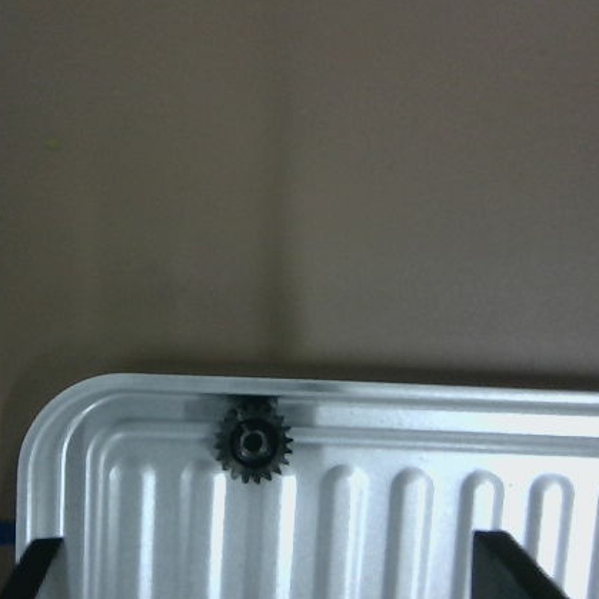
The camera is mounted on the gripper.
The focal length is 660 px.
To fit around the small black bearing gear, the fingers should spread 2.0 centimetres.
